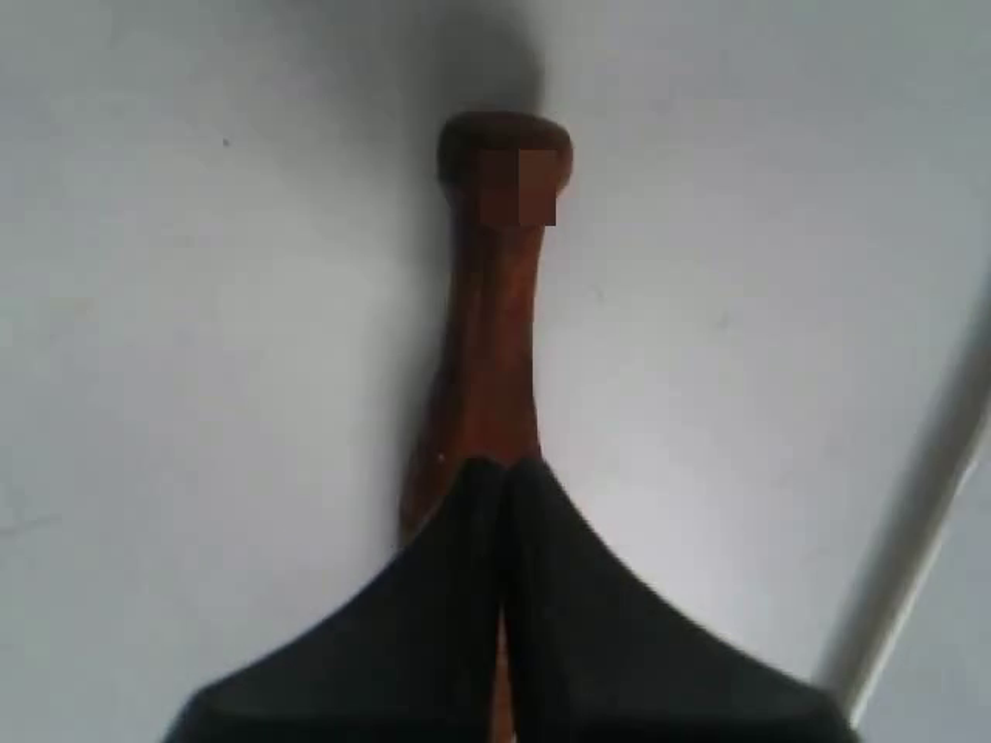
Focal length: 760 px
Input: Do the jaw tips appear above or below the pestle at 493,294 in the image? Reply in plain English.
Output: In the image, the jaw tips are below the pestle at 493,294.
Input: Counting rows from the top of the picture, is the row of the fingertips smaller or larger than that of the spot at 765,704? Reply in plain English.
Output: The row number is smaller for the fingertips.
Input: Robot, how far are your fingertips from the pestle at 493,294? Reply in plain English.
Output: The pestle at 493,294 is 1.8 in away.
